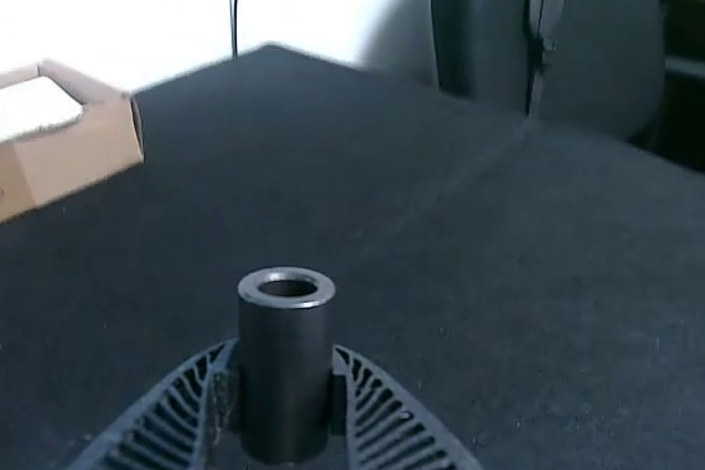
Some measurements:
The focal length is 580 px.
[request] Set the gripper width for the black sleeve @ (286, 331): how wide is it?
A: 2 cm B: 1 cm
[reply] A
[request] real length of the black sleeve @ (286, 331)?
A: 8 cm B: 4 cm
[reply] B
